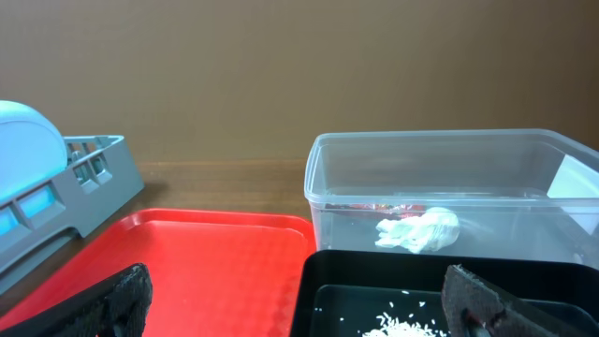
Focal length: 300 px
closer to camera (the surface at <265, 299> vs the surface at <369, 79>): surface at <265, 299>
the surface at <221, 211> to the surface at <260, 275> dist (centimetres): 16.4
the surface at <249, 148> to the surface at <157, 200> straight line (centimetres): 21.1
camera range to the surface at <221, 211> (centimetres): 47.9
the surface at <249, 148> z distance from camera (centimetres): 64.7
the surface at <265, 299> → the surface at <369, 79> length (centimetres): 41.5
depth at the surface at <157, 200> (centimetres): 52.3
